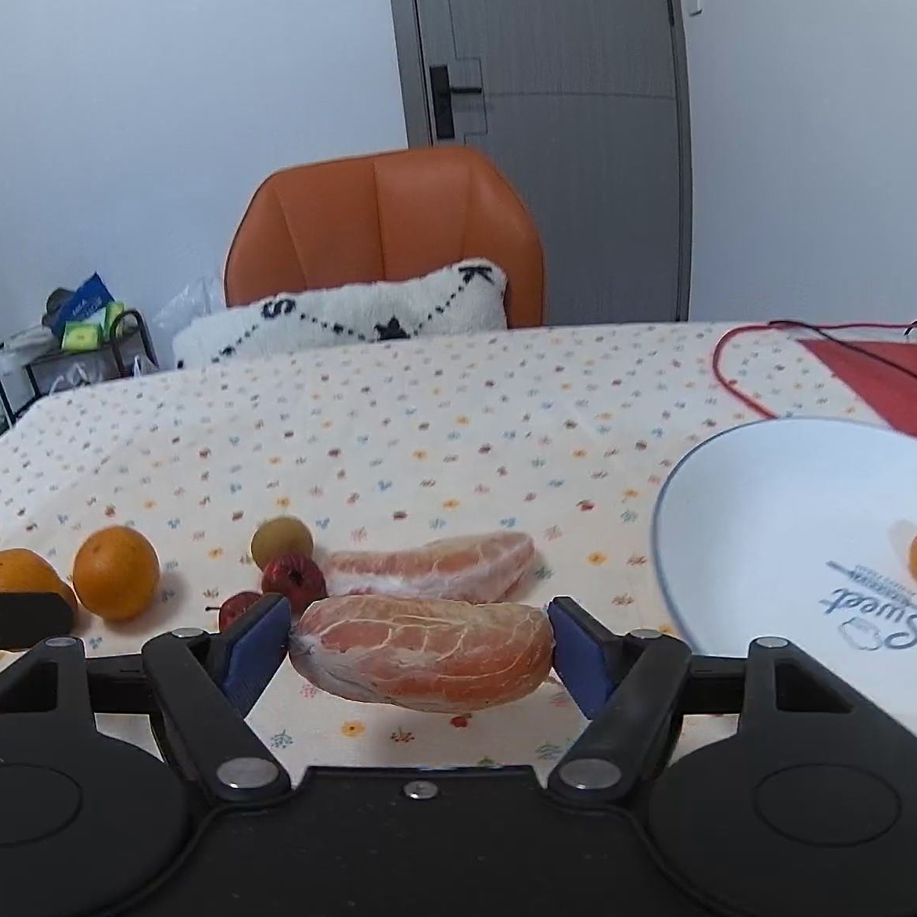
Identify whichever of the white plate and the peeled pomelo segment lies farther from the camera. Tell me briefly. It would be the white plate.
how big is the peeled pomelo segment lengthwise
Tell me briefly. Roughly 5.6 cm.
